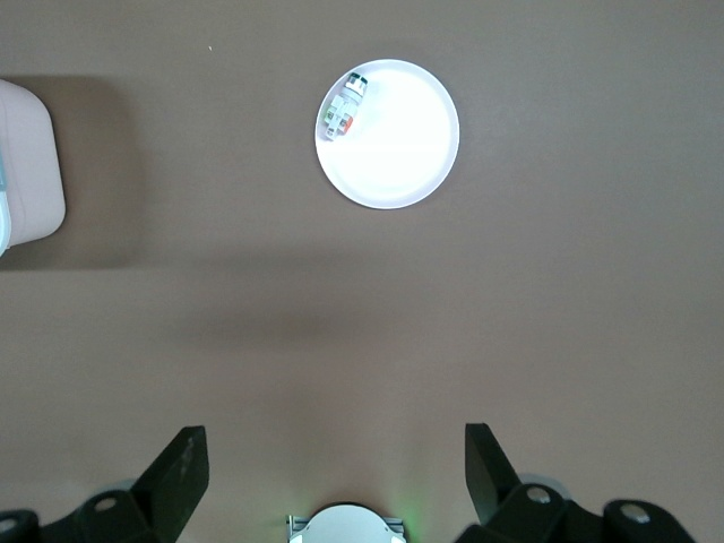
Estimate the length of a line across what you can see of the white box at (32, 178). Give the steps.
Physical size ≈ 18.0 cm
Endpoints: (32, 95), (32, 240)
Size in the image = 240 - 95 = 145 px
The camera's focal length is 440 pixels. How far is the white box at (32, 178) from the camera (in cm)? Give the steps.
Depth = focal length * physical size / size in the image = 440 * 18.0 / 145 = 54.6 cm
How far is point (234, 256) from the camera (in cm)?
61.6
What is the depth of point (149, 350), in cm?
64.8
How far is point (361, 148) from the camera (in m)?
0.580
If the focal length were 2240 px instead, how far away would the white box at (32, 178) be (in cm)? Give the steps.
Depth = focal length * physical size / size in the image = 2240 * 18.0 / 145 = 278.1 cm
